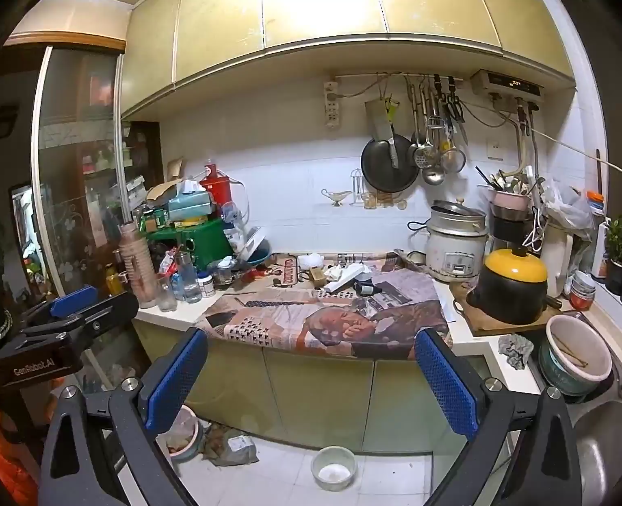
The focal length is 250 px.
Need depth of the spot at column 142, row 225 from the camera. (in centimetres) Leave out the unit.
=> 94.7
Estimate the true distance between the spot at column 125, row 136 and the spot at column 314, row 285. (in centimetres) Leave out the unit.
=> 123.4
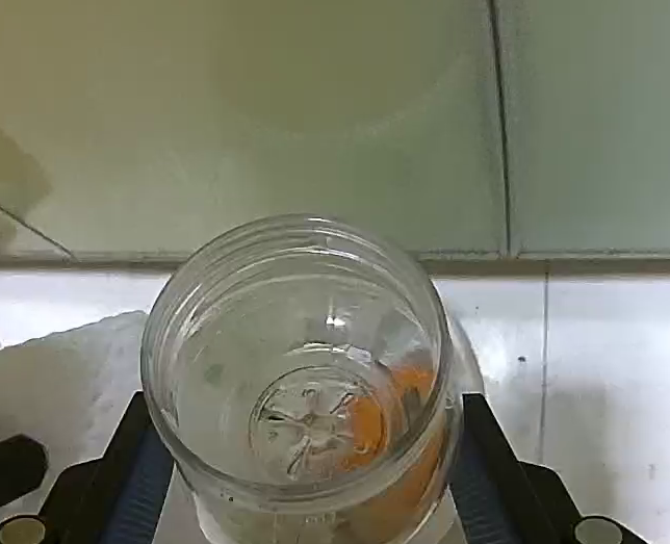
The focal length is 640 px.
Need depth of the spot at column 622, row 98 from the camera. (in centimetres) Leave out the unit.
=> 22.1
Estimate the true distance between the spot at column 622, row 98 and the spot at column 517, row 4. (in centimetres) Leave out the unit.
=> 6.8
